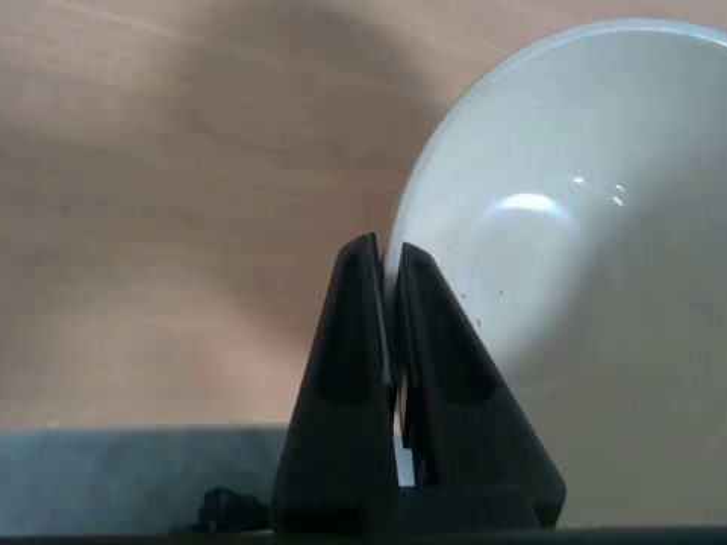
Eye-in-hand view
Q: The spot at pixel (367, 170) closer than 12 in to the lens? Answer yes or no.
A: Yes.
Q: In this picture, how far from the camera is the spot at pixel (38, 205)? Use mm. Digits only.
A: 159
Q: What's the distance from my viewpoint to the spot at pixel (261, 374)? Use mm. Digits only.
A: 177
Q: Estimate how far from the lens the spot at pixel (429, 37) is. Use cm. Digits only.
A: 25.9
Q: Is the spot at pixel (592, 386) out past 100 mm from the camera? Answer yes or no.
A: Yes.
